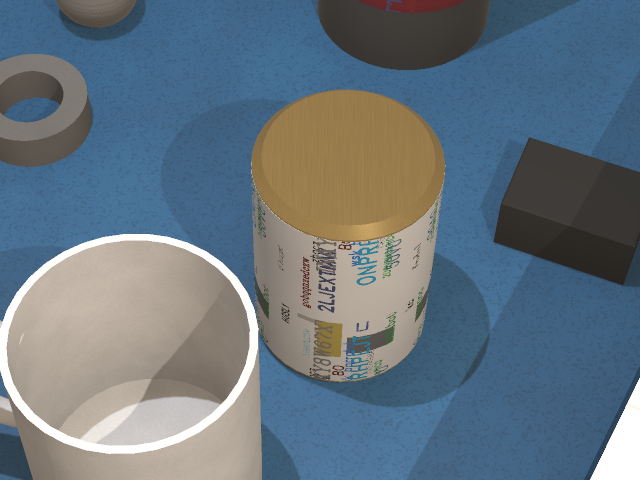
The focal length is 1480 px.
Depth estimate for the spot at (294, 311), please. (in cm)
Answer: 59.2
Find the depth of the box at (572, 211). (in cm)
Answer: 64.8
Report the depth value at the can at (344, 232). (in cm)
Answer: 54.3
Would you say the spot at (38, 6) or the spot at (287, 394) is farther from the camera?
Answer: spot at (38, 6)
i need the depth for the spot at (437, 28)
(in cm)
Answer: 71.6
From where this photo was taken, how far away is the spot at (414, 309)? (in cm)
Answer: 60.6
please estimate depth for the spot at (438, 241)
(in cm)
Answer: 67.5
